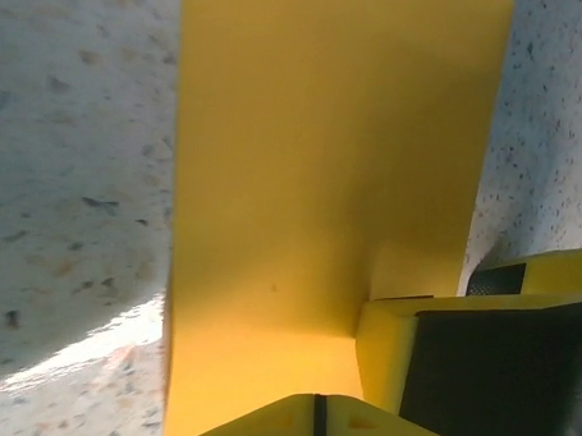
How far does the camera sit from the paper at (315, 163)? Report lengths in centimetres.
about 12.4 centimetres
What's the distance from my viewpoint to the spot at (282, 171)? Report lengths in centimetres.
about 11.9 centimetres
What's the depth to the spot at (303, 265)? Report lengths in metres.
about 0.129 metres
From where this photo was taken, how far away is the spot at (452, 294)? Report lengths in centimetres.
about 17.8 centimetres
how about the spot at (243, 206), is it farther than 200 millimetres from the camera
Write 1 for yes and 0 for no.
0
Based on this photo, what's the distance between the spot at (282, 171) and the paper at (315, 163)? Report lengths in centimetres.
about 1.0 centimetres
